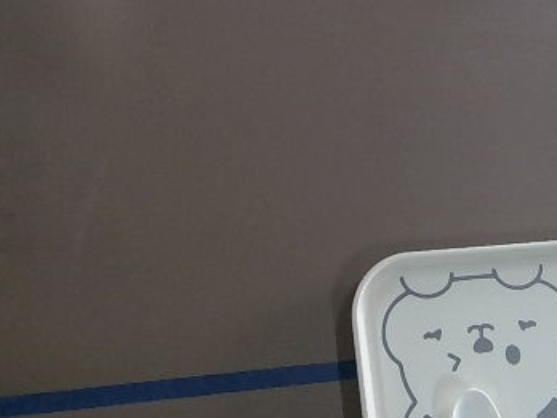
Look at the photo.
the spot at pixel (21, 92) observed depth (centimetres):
40.0
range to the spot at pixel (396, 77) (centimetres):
42.8
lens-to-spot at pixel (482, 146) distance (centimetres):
42.8
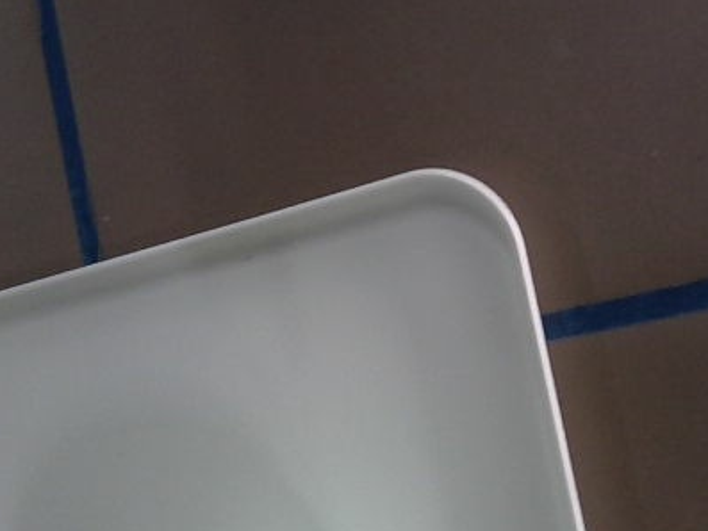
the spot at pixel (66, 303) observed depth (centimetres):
35.4
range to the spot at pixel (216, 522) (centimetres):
32.5
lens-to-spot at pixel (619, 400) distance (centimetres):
26.6
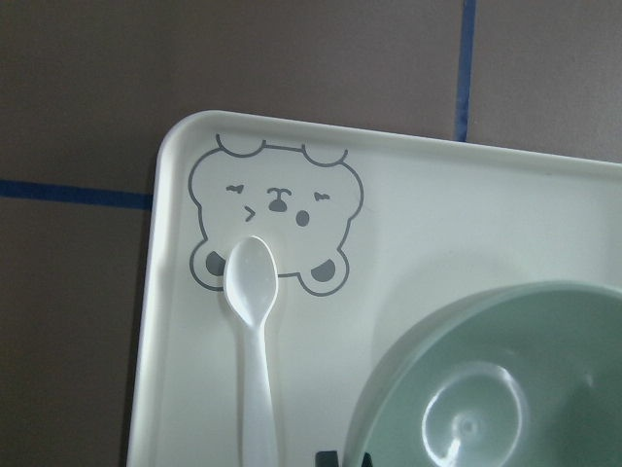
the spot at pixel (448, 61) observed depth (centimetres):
31.5
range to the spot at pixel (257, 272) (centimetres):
27.7
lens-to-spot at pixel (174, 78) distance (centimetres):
27.6
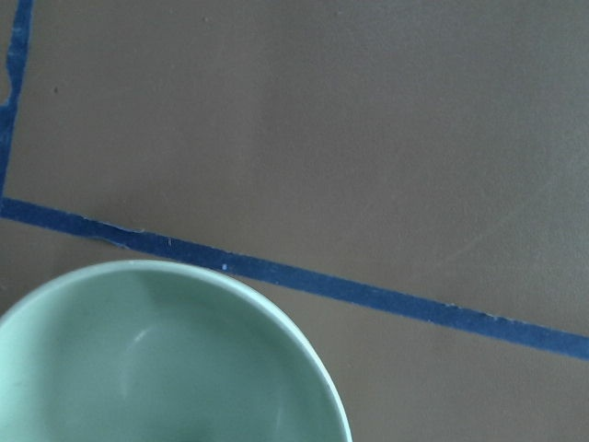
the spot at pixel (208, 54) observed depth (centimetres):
18.4
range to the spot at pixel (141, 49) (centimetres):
18.6
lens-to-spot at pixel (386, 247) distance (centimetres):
18.3
